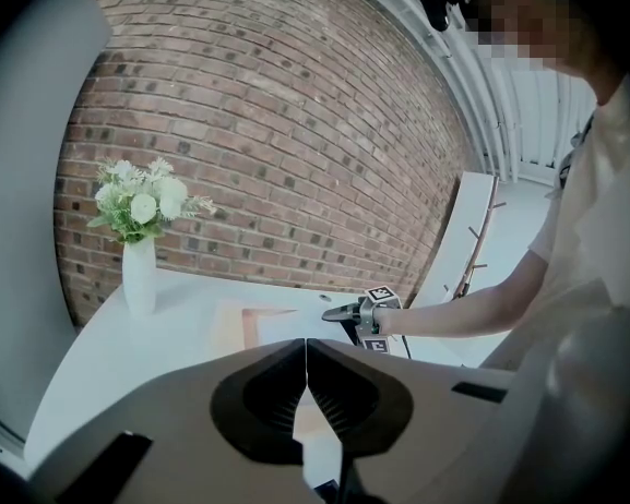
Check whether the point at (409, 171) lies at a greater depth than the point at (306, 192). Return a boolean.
True
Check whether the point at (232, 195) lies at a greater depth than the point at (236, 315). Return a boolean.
True
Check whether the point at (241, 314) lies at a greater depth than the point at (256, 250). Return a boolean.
False
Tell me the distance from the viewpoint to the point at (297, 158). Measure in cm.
55.2 centimeters
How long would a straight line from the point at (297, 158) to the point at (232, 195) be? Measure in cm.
26.6 centimeters
